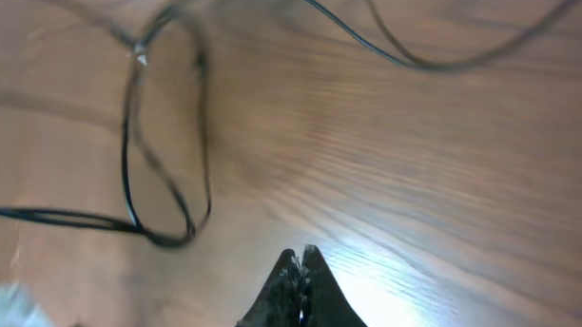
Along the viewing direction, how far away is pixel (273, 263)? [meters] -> 0.380 meters.
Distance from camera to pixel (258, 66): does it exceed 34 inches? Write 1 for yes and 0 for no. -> 0
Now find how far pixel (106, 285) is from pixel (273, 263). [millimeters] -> 400 millimeters.
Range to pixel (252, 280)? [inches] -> 15.6 inches.
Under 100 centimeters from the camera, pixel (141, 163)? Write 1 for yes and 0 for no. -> 1
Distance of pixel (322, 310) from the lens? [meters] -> 0.060 meters.
